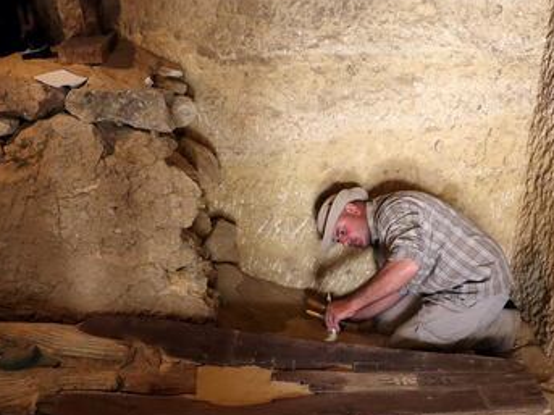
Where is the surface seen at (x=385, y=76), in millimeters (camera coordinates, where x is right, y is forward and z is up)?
(644, 3672, 754)

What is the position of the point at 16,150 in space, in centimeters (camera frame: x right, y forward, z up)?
(-130, 315, 27)

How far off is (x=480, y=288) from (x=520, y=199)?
0.74 m

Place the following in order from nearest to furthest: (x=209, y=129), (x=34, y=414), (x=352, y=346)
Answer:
(x=34, y=414) < (x=352, y=346) < (x=209, y=129)

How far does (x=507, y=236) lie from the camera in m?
3.96

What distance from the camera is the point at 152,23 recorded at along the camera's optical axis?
3.76 meters

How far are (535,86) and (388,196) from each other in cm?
111

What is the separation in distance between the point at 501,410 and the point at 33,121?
2737 mm

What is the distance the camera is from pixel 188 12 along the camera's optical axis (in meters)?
3.67

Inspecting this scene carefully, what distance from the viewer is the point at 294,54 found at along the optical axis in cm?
365

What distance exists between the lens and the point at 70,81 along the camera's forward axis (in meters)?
3.13

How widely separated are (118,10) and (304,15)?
3.66 ft

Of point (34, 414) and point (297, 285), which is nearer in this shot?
point (34, 414)

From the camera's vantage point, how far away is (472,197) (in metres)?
3.89

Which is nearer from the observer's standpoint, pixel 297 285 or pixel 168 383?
pixel 168 383

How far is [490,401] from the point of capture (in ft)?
9.50

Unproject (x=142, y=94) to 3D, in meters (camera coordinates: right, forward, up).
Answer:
(-0.67, 3.18, 0.56)

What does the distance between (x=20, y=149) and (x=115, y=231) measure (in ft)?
2.01

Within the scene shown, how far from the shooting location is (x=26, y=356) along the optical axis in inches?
113

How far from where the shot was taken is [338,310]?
3.44 meters

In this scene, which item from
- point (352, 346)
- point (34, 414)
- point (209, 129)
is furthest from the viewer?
point (209, 129)

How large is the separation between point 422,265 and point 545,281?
0.77 meters

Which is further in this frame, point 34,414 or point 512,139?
point 512,139
